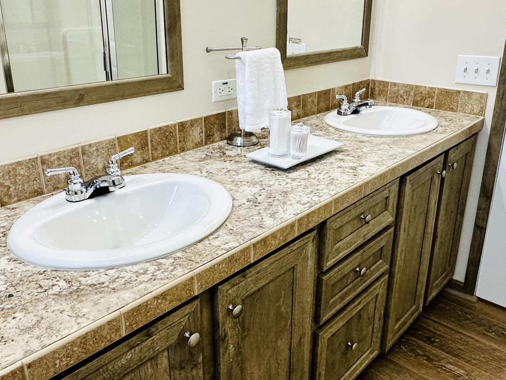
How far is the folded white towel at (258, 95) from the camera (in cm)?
157.6
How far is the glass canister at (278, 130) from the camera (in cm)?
144.8
